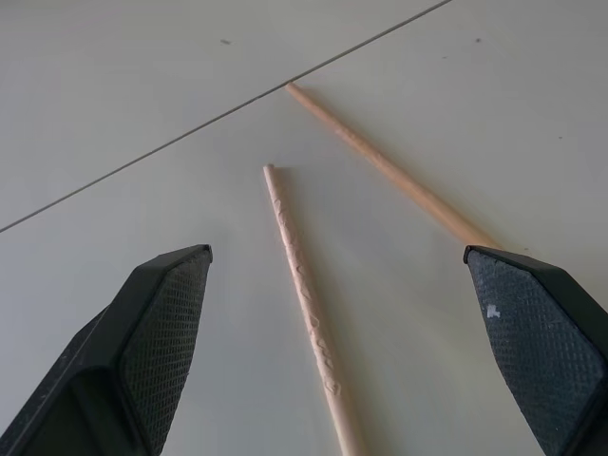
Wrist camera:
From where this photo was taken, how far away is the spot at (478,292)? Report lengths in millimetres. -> 96
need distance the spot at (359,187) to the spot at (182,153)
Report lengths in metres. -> 0.073
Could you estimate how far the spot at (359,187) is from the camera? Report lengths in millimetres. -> 143
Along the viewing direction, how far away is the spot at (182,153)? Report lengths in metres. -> 0.154
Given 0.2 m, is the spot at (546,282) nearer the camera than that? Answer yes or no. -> yes
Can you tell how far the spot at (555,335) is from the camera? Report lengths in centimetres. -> 6.6
